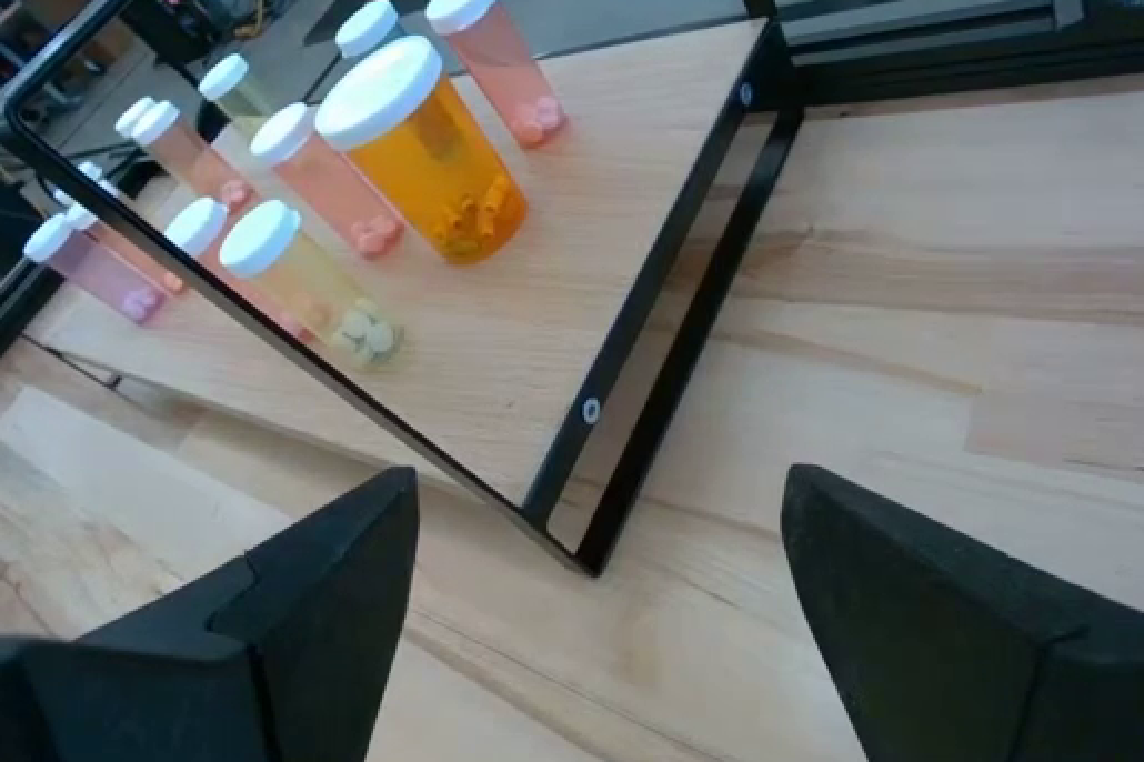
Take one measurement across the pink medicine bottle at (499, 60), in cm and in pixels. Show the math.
Actual size: about 2.0 cm
Endpoints: (472, 75), (527, 46)
Apparent size = sqrt((527 - 472)^2 + (75 - 46)^2) = 62 px
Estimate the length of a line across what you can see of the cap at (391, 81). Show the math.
Actual size: about 3.9 cm
Endpoints: (327, 138), (432, 46)
Apparent size = sqrt((432 - 327)^2 + (138 - 46)^2) = 140 px
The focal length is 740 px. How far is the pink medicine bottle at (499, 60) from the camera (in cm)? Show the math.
Distance = focal length * actual size / apparent size = 740 * 2.0 / 62 = 23.9 cm
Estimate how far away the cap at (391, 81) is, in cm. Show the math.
Distance = focal length * actual size / apparent size = 740 * 3.9 / 140 = 20.6 cm
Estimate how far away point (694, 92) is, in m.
0.226
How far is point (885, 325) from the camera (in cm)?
21.6
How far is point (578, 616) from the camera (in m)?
0.217
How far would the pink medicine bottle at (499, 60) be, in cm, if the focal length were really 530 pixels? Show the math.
Distance = focal length * actual size / apparent size = 530 * 2.0 / 62 = 17.1 cm
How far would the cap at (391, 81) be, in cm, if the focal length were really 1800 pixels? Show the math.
Distance = focal length * actual size / apparent size = 1800 * 3.9 / 140 = 50.1 cm
